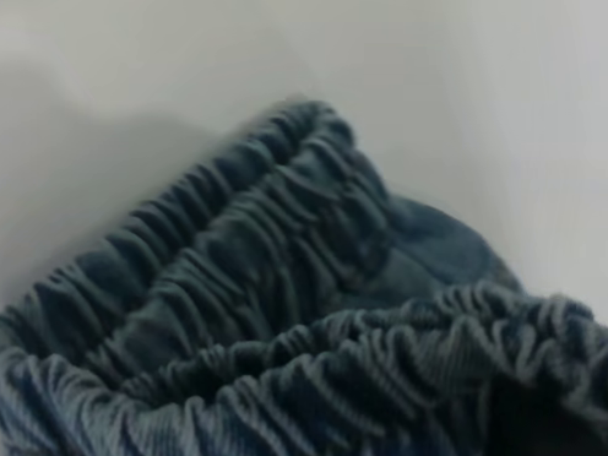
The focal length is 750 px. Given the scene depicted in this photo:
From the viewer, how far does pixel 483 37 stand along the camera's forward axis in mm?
257

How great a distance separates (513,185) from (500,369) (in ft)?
0.565

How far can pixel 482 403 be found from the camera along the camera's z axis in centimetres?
12.4

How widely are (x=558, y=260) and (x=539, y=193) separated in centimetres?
3.2

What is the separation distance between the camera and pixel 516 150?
0.276 meters

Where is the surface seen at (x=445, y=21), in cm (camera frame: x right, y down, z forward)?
(4.5, -6.6, 24.5)

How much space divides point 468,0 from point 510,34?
25 mm

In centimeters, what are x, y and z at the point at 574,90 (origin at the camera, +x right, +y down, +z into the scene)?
(10.3, -5.3, 29.2)

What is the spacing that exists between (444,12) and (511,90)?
44 mm

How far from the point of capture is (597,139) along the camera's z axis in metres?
0.306

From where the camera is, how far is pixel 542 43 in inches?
10.89

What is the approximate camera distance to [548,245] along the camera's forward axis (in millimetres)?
297

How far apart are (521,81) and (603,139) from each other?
5.9 cm

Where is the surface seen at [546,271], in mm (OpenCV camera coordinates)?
(96, 17, 299)

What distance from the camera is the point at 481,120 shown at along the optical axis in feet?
0.862

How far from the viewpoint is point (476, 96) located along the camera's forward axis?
25.9 cm

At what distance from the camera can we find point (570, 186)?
0.300 m
